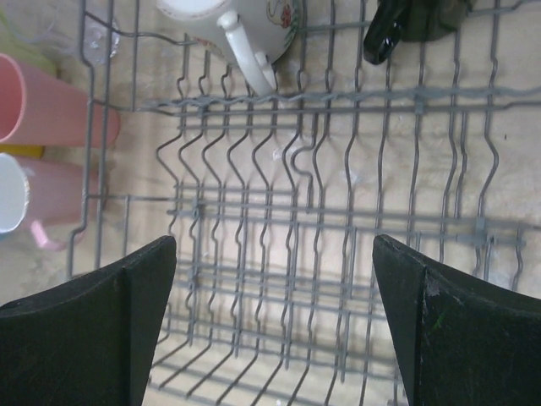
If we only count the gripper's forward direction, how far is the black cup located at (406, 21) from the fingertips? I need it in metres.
0.207
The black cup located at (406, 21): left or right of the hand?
right
